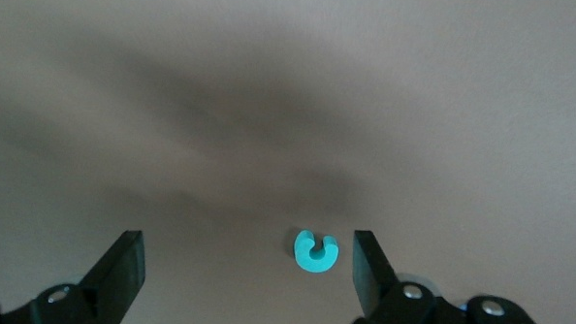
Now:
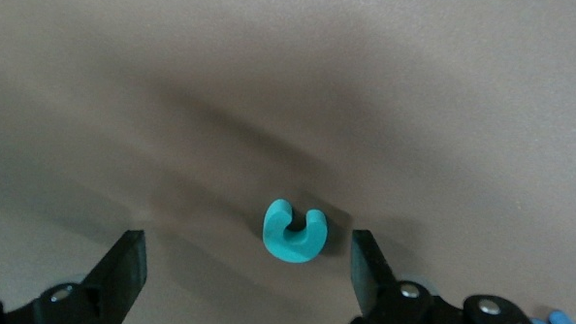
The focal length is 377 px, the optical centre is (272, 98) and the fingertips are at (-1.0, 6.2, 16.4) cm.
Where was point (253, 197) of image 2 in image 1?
[282, 219]
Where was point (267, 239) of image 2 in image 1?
[298, 257]
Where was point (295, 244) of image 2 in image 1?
[319, 260]
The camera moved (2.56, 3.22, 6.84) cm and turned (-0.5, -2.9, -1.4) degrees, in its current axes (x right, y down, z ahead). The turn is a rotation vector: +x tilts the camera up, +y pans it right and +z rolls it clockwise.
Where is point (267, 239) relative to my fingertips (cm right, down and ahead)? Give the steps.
Match in image 1: (298, 257)
Lens distortion: small
With the camera's turn undone = (298, 257) rotated by (0.5, 2.9, 1.4) degrees = (313, 255)
Parallax in x = 313 − 267 = 46 px
Pixels from centre = 313 − 272 = 41 px
Depth = (focal length × move right − pixels from centre × move ahead) / parallax = (377 × 2.56 − 41 × 6.84) / 46 = (965.12 − 280.44) / 46 = 684.68 / 46 = 14.9 cm
Right of the camera = (x − centre x) × depth / focal length = (267 − 272) × 14.9 / 377 = -0.2 cm
Down from the camera = (y − centre y) × depth / focal length = (239 − 98) × 14.9 / 377 = 5.6 cm
Offset = (right, down, depth) − fingertips = (-0.2, 5.6, 14.9) − (-1.0, 6.2, 16.4) = (0.8, -0.6, -1.5) cm
Is that point where the fingertips would close? yes
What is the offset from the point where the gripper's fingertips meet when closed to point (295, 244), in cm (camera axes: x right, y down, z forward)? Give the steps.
Match in image 1: (319, 260)
Lens distortion: small
With the camera's turn undone = (319, 260) rotated by (0.5, 2.9, 1.4) degrees = (334, 259)
Parallax in x = 334 − 295 = 39 px
Pixels from centre = 334 − 272 = 62 px
Depth = (focal length × move right − pixels from centre × move ahead) / parallax = (377 × 2.56 − 62 × 6.84) / 39 = (965.12 − 424.08) / 39 = 541.04 / 39 = 13.9 cm
Right of the camera = (x − centre x) × depth / focal length = (295 − 272) × 13.9 / 377 = 0.8 cm
Down from the camera = (y − centre y) × depth / focal length = (244 − 98) × 13.9 / 377 = 5.4 cm
Offset = (right, down, depth) − fingertips = (0.8, 5.4, 13.9) − (-1.0, 6.2, 16.4) = (1.8, -0.8, -2.5) cm
Is that point where the fingertips would close? yes
